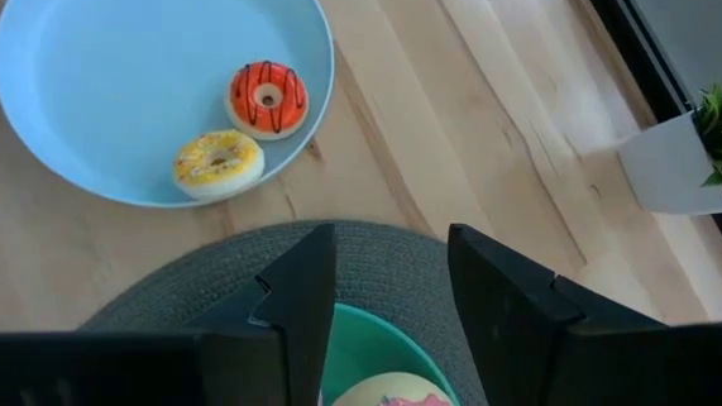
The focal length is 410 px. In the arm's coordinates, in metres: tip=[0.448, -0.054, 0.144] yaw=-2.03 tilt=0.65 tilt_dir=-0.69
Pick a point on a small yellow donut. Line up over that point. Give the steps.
Small yellow donut: at (219, 163)
Going straight down, the gripper lands at: (339, 272)
Error right in the picture ≈ -0.069 m
Error up in the picture ≈ 0.053 m
Picture right, in the arm's axes = (cos(yaw), sin(yaw)) = (cos(-2.03), sin(-2.03)) = (-0.443, -0.896)
Picture up, in the arm's axes = (-sin(yaw), cos(yaw)) = (0.896, -0.443)
Move = error right * picture right + error up * picture up = -0.069 * (-0.443, -0.896) + 0.053 * (0.896, -0.443) = (0.078, 0.038) m
Target = tip + move = (0.448, -0.054) + (0.078, 0.038) = (0.526, -0.016) m
Length of the move = sqrt(0.078^2 + 0.038^2) = 0.087 m
Lined up before moving (within 0.02 m)? 0.087 >= 0.02, so no
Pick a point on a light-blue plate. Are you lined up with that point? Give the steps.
Light-blue plate: at (132, 28)
Going straight down, the gripper lands at: (339, 272)
Error right in the picture ≈ -0.134 m
Error up in the picture ≈ 0.146 m
Picture right, in the arm's axes = (cos(yaw), sin(yaw)) = (cos(-2.03), sin(-2.03)) = (-0.443, -0.896)
Picture up, in the arm's axes = (-sin(yaw), cos(yaw)) = (0.896, -0.443)
Move = error right * picture right + error up * picture up = -0.134 * (-0.443, -0.896) + 0.146 * (0.896, -0.443) = (0.190, 0.055) m
Target = tip + move = (0.448, -0.054) + (0.190, 0.055) = (0.638, 0.001) m
Length of the move = sqrt(0.190^2 + 0.055^2) = 0.198 m
Lined up (within 0.02 m)? 0.198 >= 0.02, so no
